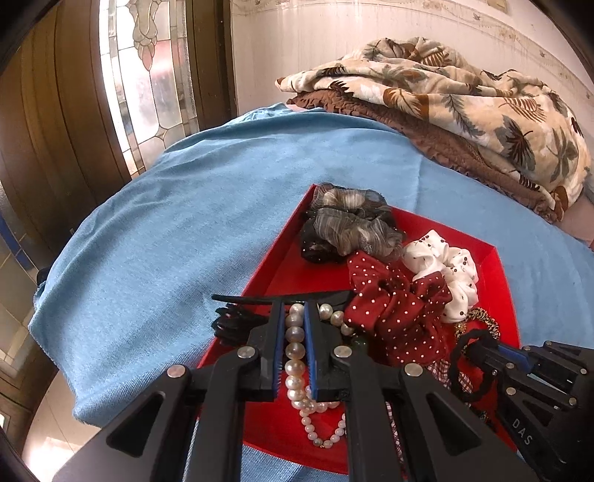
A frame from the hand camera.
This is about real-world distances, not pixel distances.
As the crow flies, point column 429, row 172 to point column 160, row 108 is 87.0 cm.
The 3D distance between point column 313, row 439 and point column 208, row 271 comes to 16.3 cm.
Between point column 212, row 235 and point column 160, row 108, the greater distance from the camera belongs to point column 160, row 108.
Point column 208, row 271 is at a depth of 19.9 cm.
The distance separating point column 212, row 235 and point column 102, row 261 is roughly 15.1 cm.
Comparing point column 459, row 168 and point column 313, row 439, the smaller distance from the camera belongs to point column 313, row 439.
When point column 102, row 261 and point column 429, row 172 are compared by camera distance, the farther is point column 429, row 172.
